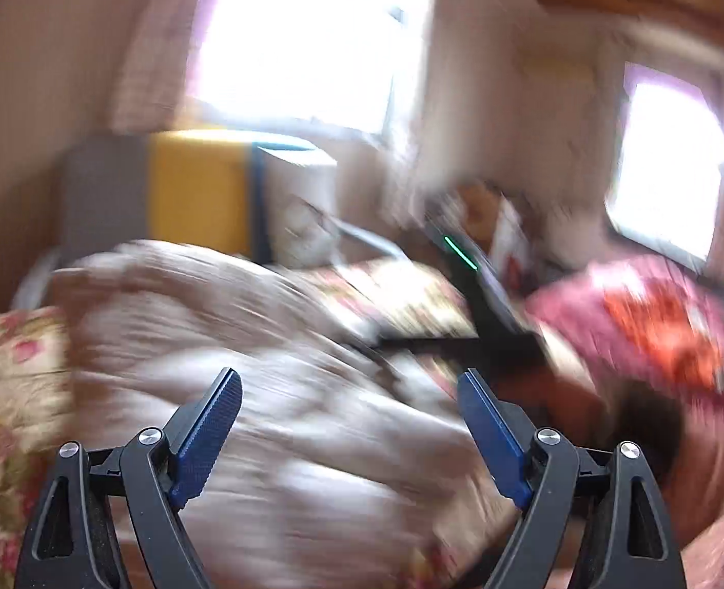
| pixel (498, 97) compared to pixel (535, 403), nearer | pixel (535, 403) |
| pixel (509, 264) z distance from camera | 2.5 m |
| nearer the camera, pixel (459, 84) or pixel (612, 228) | pixel (459, 84) |
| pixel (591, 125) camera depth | 2.2 m |
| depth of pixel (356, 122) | 1.7 m |
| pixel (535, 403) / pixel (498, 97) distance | 3.0 m |
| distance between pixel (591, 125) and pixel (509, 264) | 1.8 m |
